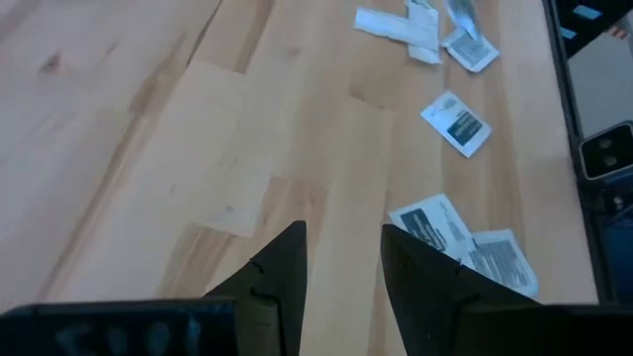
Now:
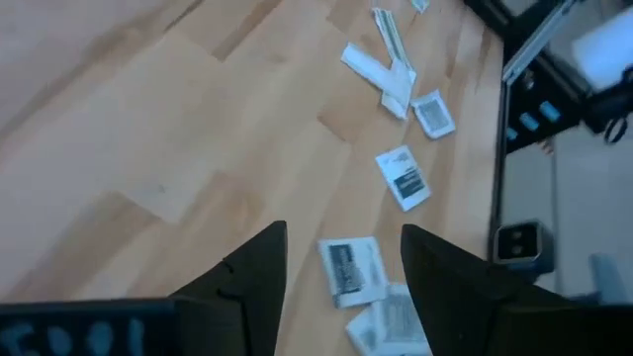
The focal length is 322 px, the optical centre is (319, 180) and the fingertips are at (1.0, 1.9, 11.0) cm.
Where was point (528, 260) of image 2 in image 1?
[627, 169]
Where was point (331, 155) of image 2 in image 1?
[374, 126]
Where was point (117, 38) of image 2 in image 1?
[150, 88]
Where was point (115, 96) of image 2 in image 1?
[166, 140]
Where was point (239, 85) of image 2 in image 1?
[267, 90]
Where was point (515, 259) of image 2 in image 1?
[610, 173]
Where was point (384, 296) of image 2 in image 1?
[471, 248]
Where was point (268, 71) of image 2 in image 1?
[289, 67]
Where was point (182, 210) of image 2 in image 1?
[253, 222]
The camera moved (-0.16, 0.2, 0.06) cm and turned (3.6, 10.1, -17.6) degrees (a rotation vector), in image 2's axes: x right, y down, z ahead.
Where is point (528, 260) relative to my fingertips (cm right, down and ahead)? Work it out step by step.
In image 1: (627, 169)
Lens distortion: small
Corrected for the turn = (627, 169) rotated by (-3.6, -10.1, 17.6) degrees = (524, 263)
Shift in x = 524 - 528 = -4 px, too small to triangulate
Estimated depth ≈ 29.3 cm
Right of the camera ≈ 19.3 cm
Down from the camera ≈ 7.4 cm
From the fingertips = (right, down, depth) - fingertips = (19.3, 7.4, 29.3) - (1.0, 1.9, 11.0) = (18.3, 5.5, 18.3) cm
Would closing now pinch that exact spot? no
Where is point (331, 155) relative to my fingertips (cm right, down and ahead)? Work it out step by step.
In image 1: (374, 126)
Lens distortion: small
Corrected for the turn = (374, 126) rotated by (-3.6, -10.1, 17.6) degrees = (328, 157)
Shift in x = 328 - 331 = -3 px, too small to triangulate
Estimated depth ≈ 27.6 cm
Right of the camera = (x - centre x) * depth / focal length = (331 - 319) * 27.6 / 322 = 1.0 cm
Down from the camera = (y - centre y) * depth / focal length = (155 - 180) * 27.6 / 322 = -2.1 cm
From the fingertips = (right, down, depth) - fingertips = (1.0, -2.1, 27.6) - (1.0, 1.9, 11.0) = (0.0, -4.0, 16.6) cm
Would closing now pinch that exact spot? no
